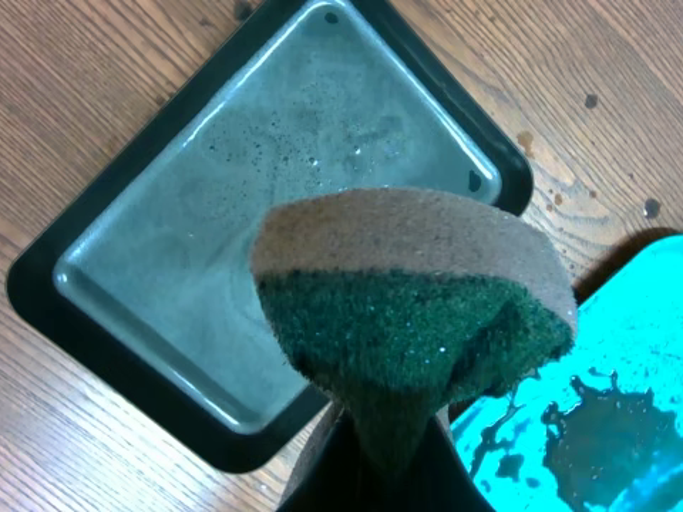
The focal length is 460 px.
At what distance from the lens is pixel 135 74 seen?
0.953 ft

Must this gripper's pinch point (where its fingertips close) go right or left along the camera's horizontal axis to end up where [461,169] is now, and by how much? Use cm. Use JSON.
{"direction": "right", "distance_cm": 7.1}

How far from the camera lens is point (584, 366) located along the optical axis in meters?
0.325

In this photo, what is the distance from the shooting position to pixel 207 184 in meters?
0.295

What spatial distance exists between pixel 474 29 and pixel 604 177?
0.134 metres

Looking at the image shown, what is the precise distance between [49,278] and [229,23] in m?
0.190

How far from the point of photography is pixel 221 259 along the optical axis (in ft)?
0.996

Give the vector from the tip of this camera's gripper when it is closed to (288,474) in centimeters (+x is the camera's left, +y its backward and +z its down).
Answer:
(4.6, -24.4, 12.5)

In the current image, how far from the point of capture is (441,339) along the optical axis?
2.59 inches

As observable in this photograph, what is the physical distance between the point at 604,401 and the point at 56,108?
1.380 feet

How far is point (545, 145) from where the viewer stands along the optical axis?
30.1 cm

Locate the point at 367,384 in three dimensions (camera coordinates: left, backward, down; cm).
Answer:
(-0.4, -6.8, 1.9)

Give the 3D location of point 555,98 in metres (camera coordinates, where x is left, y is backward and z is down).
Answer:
(-0.143, -0.296, -0.105)

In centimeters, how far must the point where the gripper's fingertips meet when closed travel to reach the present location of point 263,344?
22.9

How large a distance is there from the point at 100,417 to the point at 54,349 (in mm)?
55

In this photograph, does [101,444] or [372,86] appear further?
[101,444]

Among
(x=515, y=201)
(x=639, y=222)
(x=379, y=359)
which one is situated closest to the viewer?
(x=379, y=359)

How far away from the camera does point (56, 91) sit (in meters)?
0.292

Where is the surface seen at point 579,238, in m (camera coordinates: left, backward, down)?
(-0.169, -0.313, -0.013)

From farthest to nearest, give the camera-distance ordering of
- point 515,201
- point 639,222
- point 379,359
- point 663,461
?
1. point 663,461
2. point 639,222
3. point 515,201
4. point 379,359

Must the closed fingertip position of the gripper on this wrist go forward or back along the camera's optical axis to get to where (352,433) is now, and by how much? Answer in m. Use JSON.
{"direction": "back", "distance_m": 0.019}

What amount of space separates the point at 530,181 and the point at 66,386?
327mm

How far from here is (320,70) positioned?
28.5 centimetres

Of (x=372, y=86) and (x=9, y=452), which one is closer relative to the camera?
(x=372, y=86)

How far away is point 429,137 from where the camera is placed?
11.52 inches

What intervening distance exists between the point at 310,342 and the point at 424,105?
0.252 m

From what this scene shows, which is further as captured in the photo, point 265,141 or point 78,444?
point 78,444
